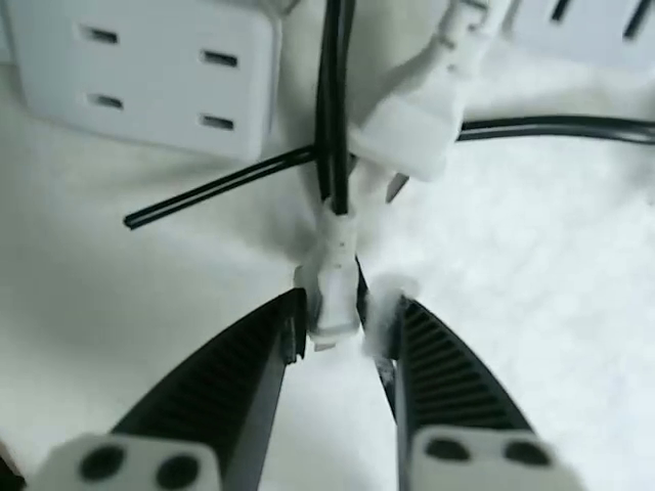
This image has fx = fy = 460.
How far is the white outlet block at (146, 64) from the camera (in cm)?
8.5
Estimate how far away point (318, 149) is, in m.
0.11
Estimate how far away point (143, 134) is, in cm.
9.5
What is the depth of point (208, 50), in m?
0.09
